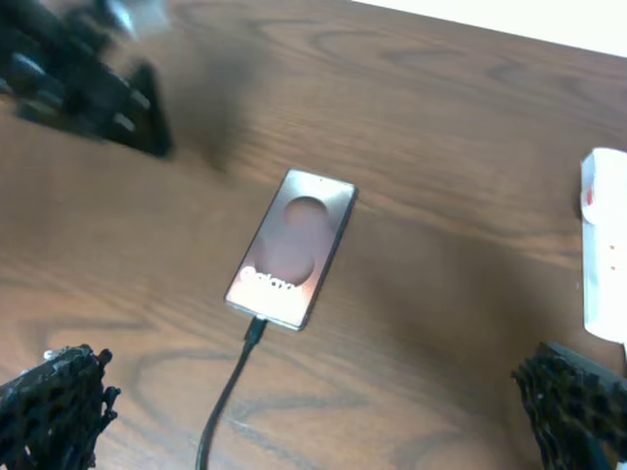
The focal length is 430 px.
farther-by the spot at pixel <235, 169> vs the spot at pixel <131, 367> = 109 mm.
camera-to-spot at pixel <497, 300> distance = 393 mm.
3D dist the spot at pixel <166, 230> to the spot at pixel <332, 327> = 195 mm.
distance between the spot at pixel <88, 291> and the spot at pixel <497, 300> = 384 mm.
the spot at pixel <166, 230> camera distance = 431 mm.
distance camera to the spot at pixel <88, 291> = 397 mm.
